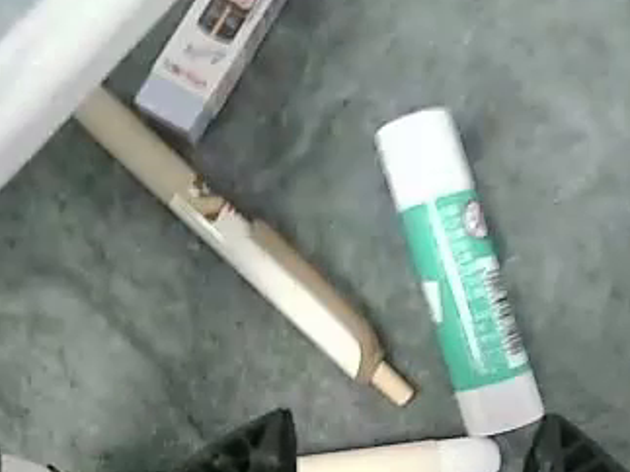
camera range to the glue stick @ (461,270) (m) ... 0.21
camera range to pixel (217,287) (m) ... 0.23
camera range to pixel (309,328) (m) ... 0.22
